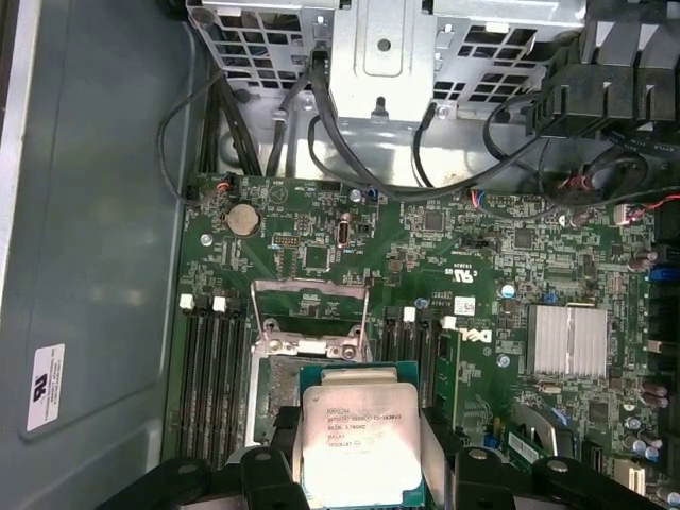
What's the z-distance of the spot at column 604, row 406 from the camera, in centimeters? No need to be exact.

Approximately 26 centimeters.

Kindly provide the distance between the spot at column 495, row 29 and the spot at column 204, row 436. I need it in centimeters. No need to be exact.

Approximately 28 centimeters.

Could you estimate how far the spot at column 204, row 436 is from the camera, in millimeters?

Approximately 263 millimeters.

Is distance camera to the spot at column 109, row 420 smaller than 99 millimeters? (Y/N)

N.

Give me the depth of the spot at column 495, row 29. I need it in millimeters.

Approximately 204 millimeters.

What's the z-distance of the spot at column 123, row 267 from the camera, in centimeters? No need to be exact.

Approximately 21 centimeters.

